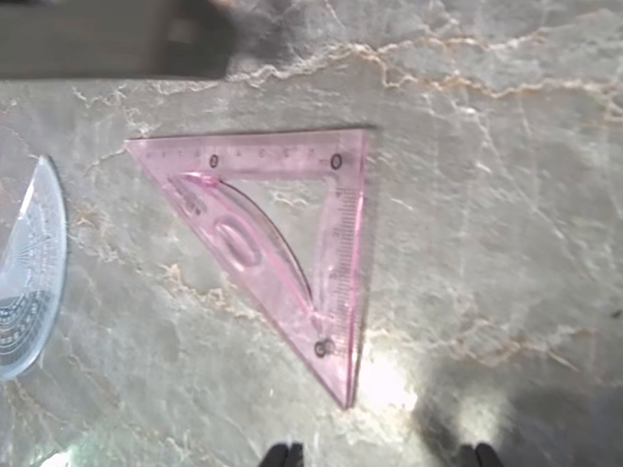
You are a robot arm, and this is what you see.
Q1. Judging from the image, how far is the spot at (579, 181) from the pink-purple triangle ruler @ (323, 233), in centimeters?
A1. Around 6.7 cm, point to point.

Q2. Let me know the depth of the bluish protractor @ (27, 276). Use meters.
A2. Somewhere near 0.244 m.

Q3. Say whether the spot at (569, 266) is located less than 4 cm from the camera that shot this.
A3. Nope

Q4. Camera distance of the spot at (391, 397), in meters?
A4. The spot at (391, 397) sits about 0.120 m away.

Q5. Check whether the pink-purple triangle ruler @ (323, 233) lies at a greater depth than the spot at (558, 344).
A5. Yep

